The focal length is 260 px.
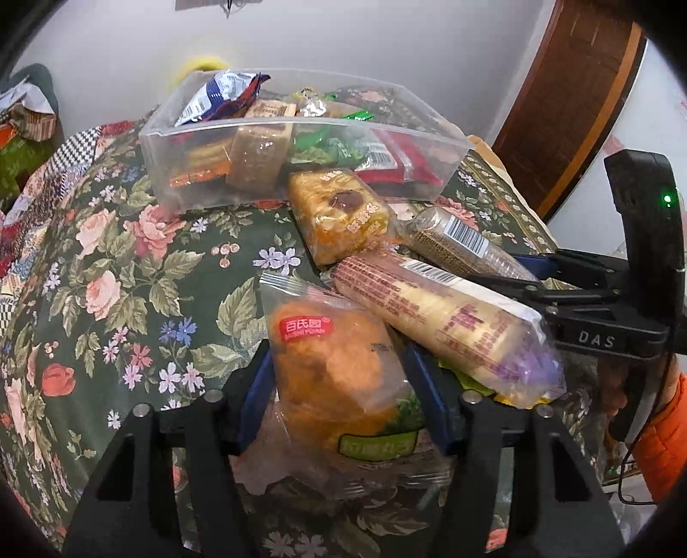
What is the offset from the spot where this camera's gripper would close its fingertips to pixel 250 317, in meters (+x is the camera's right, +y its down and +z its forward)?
(-0.049, -0.013, 0.001)

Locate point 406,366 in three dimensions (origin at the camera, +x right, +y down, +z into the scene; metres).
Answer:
(0.024, 0.034, 0.096)

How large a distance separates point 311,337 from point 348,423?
0.035 m

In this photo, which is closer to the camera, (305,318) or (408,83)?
(305,318)

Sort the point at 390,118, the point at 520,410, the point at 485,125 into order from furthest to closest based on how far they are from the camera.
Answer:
the point at 485,125, the point at 390,118, the point at 520,410

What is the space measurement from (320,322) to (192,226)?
0.129 metres

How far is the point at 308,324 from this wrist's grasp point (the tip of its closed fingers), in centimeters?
3.8

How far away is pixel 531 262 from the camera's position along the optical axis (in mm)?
164

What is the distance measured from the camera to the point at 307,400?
0.266ft

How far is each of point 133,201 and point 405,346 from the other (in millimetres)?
233

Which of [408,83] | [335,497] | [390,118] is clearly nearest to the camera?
[335,497]

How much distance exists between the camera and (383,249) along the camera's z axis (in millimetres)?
149

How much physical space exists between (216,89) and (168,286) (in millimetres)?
158

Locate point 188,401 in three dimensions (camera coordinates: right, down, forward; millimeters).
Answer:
(-76, 60, 101)

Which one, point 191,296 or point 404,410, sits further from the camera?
point 191,296

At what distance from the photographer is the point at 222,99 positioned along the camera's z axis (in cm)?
15.5

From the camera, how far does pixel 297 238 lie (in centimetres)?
17.0

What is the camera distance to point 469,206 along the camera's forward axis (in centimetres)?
25.3

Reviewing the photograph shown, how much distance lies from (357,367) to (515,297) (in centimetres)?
10.2

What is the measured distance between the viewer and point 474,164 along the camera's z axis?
0.326 metres

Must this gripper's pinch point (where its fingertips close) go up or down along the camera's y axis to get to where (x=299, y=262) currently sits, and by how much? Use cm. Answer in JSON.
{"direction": "up", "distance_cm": 4.4}

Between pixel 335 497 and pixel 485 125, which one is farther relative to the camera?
pixel 485 125

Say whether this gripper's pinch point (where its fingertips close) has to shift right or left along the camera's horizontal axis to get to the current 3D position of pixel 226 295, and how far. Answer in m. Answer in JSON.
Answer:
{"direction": "left", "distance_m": 0.066}

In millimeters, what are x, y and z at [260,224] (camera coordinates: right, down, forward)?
(-58, -37, 174)

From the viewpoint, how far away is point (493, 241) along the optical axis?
0.220m

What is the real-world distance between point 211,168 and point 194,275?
0.071 meters

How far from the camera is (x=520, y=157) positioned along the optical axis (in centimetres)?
154.8
